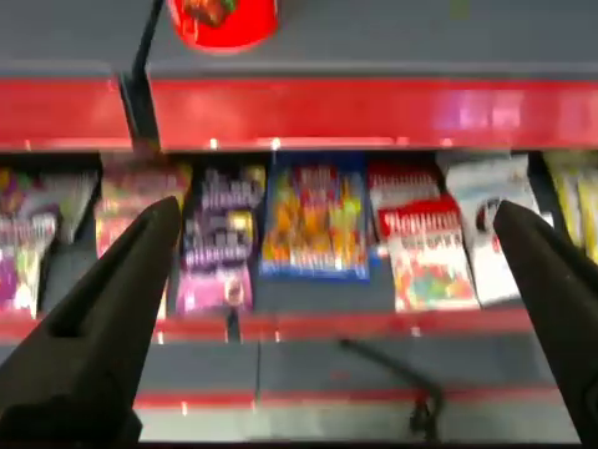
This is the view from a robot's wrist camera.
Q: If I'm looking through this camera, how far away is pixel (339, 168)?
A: roughly 66.7cm
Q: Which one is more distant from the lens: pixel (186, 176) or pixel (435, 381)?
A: pixel (435, 381)
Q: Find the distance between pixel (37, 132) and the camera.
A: roughly 25.7cm
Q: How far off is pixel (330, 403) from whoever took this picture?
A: roughly 94.5cm
